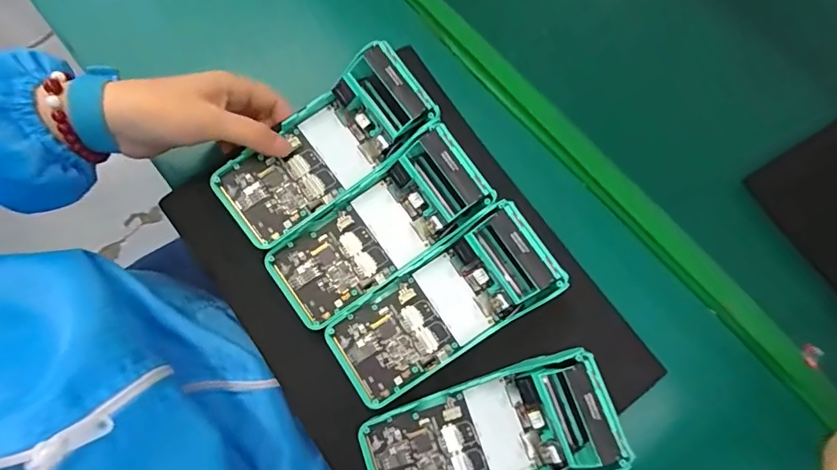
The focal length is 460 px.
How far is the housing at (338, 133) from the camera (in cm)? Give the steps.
Opposite edges: (237, 220), (411, 73)
Real size ≈ 18.2 cm
Size in pixels = √((411 − 237)² + (220 − 73)²) = 228 px
Depth = focal length × real size ÷ size in pixels = 460 × 18.2 ÷ 228 = 36.7 cm
